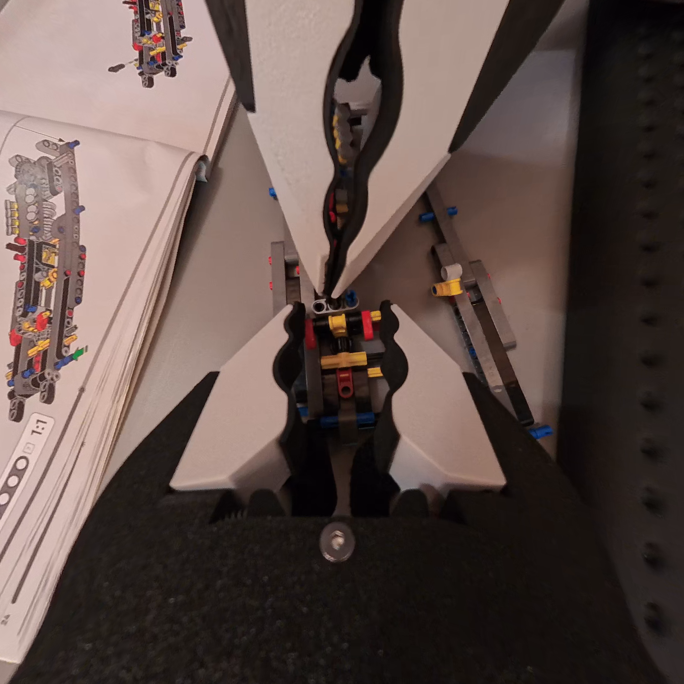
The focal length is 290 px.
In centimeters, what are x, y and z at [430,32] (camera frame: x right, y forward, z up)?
(2.1, 6.9, 7.4)

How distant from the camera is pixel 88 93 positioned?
0.20 metres

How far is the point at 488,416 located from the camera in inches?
3.10

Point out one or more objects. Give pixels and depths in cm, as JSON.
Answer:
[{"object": "lego assembly", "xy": [342, 364], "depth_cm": 14.7}, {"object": "bench", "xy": [237, 259], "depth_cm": 17.4}]

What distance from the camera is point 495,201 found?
0.615 feet

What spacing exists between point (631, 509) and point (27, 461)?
28.1cm

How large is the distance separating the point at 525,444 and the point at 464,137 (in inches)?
3.42

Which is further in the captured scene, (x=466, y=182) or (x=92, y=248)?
(x=466, y=182)

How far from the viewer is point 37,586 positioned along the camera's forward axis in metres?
0.13

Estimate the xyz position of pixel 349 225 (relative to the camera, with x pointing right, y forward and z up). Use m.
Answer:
(0.003, 0.104, 0.042)

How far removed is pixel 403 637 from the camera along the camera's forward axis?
0.04 m

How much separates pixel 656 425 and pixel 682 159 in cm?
16.3

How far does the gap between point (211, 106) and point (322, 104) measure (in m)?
0.18

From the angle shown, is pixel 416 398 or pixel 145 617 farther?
pixel 416 398

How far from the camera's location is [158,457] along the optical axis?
0.07m

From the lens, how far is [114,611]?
4.2cm

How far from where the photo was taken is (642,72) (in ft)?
0.62

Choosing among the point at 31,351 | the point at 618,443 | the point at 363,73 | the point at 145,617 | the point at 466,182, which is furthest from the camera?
the point at 363,73
